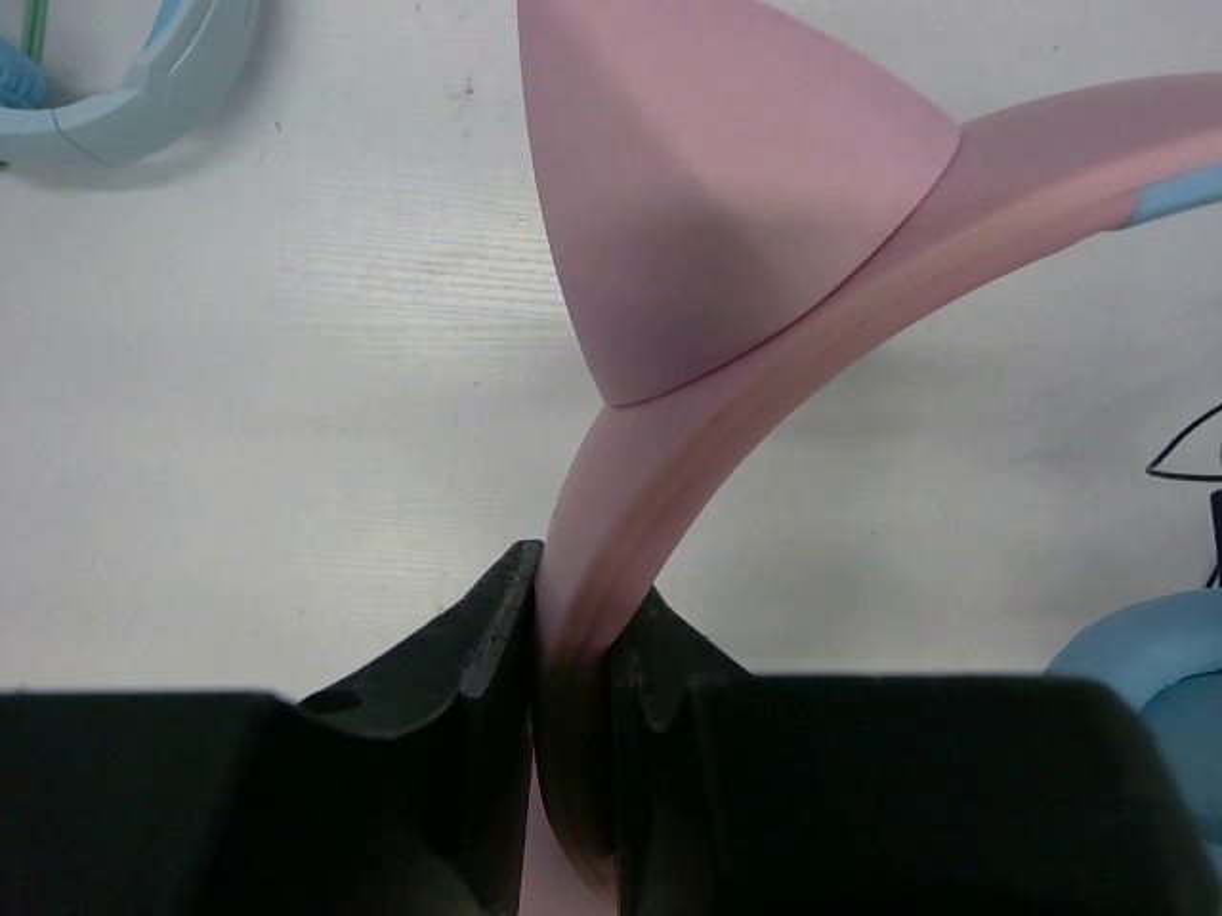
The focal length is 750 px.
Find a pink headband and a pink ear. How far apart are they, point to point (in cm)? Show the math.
Pink headband: pixel (760, 205), depth ≈ 8.7 cm
Pink ear: pixel (728, 161), depth ≈ 8.8 cm
Gap across the image ≈ 0.7 cm
Depth gap = 8.8 - 8.7 = 0.1 cm
Total distance = √(gap across the image² + depth gap²) = √(0.7² + 0.1²) = 0.7 cm
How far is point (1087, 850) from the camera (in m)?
0.030
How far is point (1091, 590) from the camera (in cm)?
42.9
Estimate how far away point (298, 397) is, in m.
0.387
